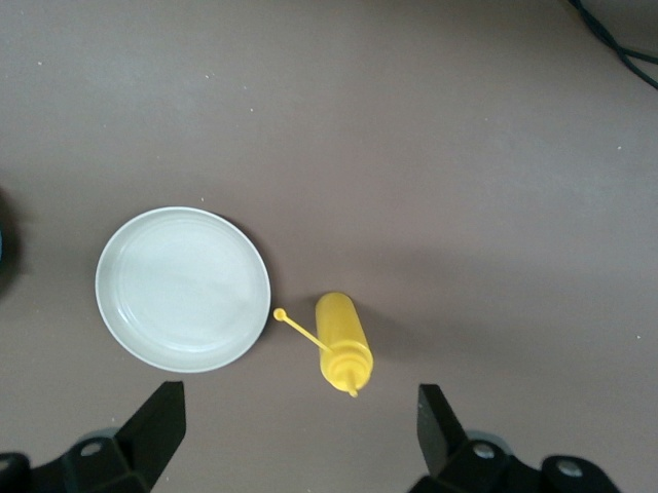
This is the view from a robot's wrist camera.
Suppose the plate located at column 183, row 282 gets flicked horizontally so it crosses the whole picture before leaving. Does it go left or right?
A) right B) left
A

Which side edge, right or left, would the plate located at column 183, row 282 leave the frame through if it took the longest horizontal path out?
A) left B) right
B

